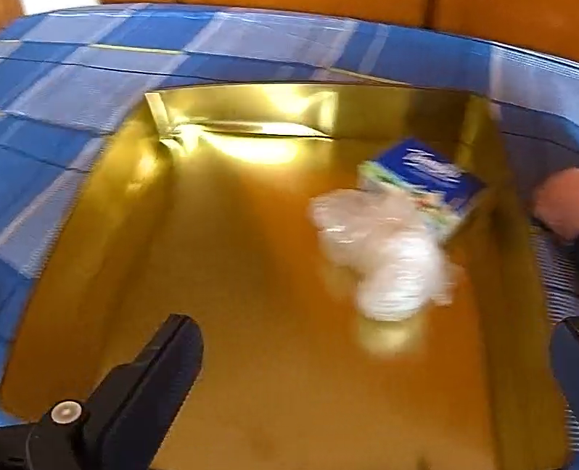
The depth gap between point 403,191 and the farther point 54,159 is 10.0 cm.
The depth gap between point 461,384 and the farther point 171,211 is 9.7 cm.
The depth gap between point 153,120 and the farther point 183,44 is 13.5 cm.
Looking through the camera, point 575,12 is about 39.0 cm away.
The estimated distance from point 403,191 to point 171,211 is 16.6 cm.
Straight-line distance, point 153,120 to point 461,384: 30.2 cm.
